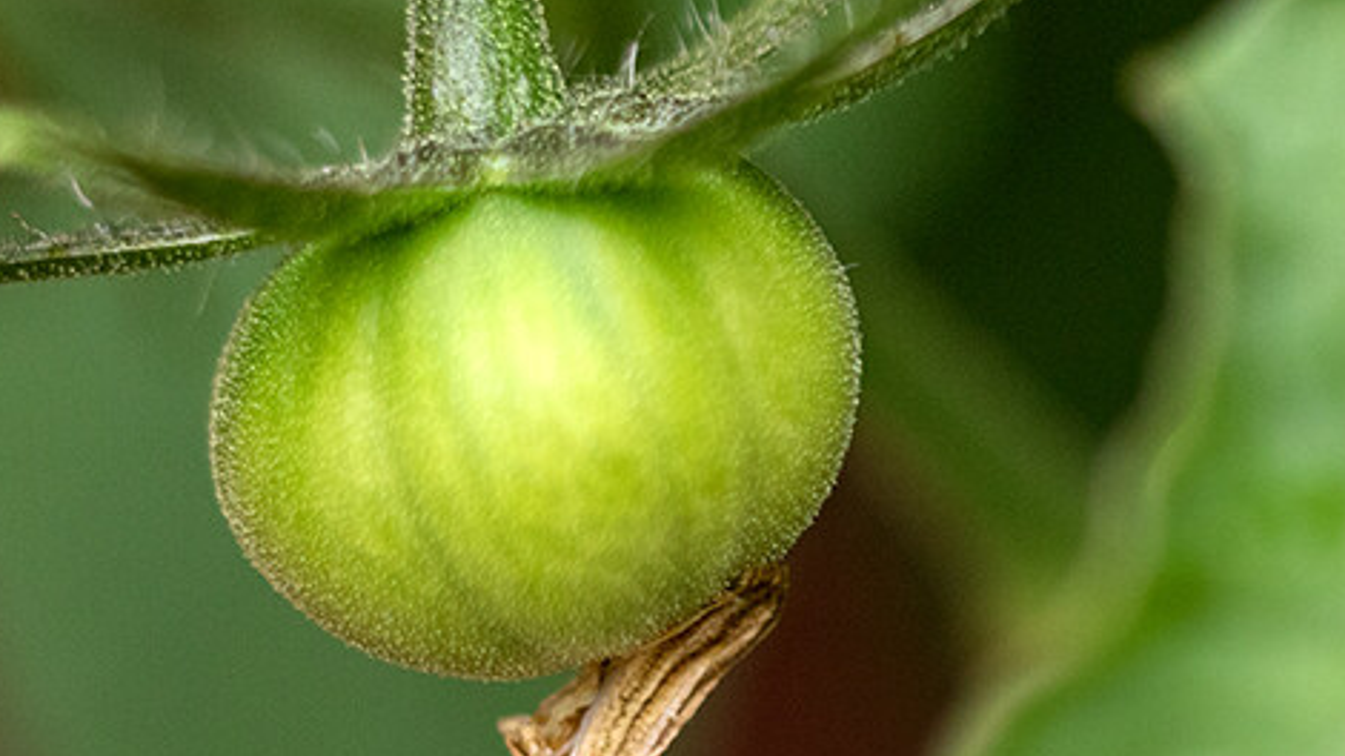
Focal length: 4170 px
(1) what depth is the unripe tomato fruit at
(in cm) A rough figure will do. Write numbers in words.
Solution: eight centimetres
